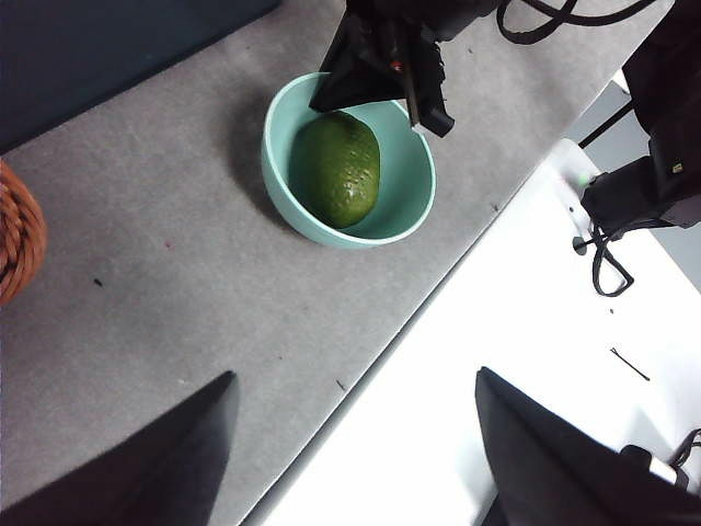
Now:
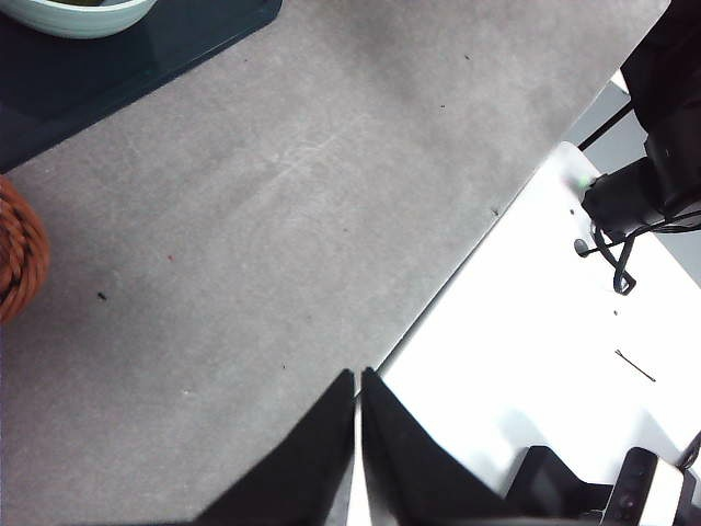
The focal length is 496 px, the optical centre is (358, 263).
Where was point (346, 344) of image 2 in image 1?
[343, 336]
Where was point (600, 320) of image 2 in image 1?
[595, 319]
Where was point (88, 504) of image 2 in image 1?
hidden
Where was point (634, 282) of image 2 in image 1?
[632, 280]
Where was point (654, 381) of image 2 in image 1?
[648, 380]
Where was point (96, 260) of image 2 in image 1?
[93, 245]
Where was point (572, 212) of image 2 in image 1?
[571, 209]
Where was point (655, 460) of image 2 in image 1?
[649, 459]
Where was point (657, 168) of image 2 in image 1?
[656, 167]
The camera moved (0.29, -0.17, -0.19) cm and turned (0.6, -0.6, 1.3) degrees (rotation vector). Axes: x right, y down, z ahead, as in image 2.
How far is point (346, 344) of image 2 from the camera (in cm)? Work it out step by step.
In image 1: (343, 336)
Lens distortion: small
With the camera's turn undone = (343, 336) rotated by (-0.6, 0.6, -1.3) degrees = (350, 342)
Parallax in x = 350 - 346 = 4 px, too small to triangulate
Depth ≈ 34.0 cm
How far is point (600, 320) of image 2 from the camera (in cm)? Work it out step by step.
In image 1: (595, 319)
Lens distortion: small
With the camera's turn undone = (595, 319) rotated by (-0.6, 0.6, -1.3) degrees = (603, 319)
Parallax in x = 603 - 600 = 3 px, too small to triangulate
Depth ≈ 46.7 cm
